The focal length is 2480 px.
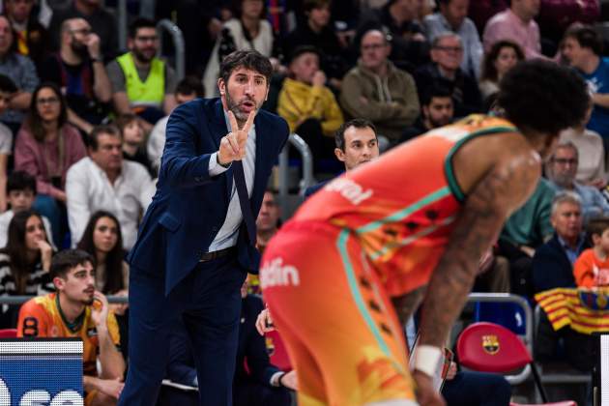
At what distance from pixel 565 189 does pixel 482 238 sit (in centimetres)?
1359

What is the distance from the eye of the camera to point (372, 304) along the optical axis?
7.77 meters

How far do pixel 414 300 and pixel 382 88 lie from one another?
14422 millimetres

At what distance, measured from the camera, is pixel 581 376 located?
1756 cm

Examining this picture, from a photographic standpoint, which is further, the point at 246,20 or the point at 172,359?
the point at 246,20

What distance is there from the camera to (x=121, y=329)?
54.3 ft

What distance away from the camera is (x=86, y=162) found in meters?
19.8

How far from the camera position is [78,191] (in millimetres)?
19266

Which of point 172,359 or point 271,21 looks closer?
point 172,359

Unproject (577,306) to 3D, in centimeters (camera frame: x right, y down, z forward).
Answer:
(195, 74, 1767)

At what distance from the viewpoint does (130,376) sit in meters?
11.5

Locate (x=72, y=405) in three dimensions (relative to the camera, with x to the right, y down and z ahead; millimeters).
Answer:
(-1205, 1050, 12859)

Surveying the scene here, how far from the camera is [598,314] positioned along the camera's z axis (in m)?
17.5

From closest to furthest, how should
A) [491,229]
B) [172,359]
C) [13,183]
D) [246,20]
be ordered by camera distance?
[491,229] → [172,359] → [13,183] → [246,20]

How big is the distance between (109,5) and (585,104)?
1790cm

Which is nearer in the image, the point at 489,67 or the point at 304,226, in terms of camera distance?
the point at 304,226

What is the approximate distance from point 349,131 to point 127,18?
41.6 feet

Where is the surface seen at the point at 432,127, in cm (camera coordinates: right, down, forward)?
(114, -68, 2208)

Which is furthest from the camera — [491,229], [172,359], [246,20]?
[246,20]

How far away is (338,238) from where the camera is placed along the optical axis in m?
7.87

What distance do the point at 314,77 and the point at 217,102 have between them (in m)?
10.4

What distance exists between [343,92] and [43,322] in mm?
7724

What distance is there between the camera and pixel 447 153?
7836mm
